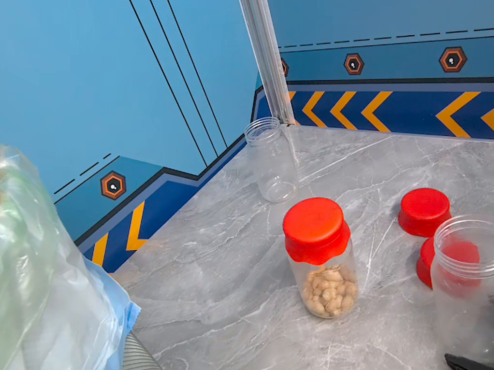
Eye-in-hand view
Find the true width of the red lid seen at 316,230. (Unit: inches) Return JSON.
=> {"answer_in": 2.5}
